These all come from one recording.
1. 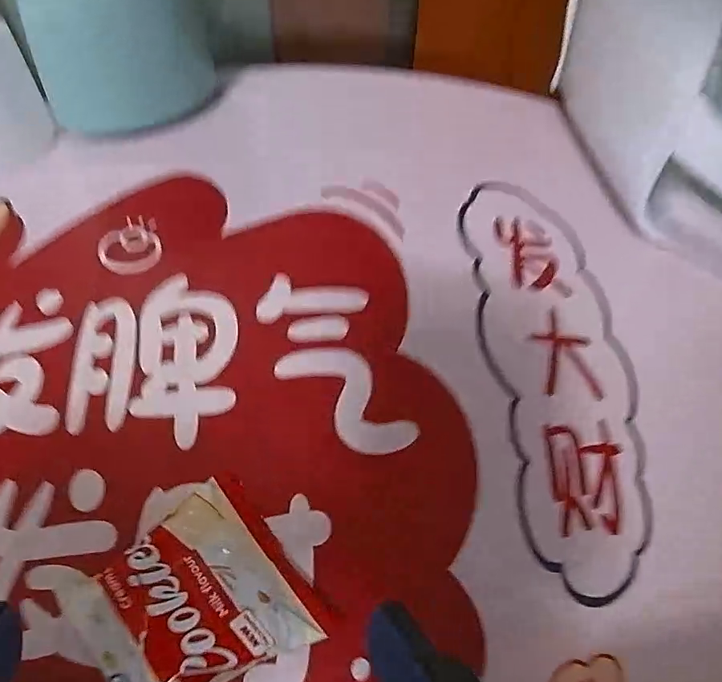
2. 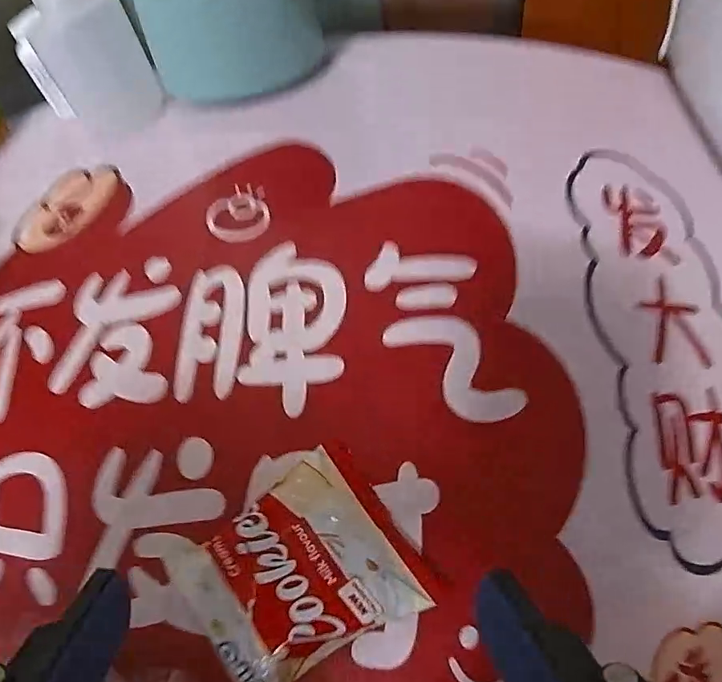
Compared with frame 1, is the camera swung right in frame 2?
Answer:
no
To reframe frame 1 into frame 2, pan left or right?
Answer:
left
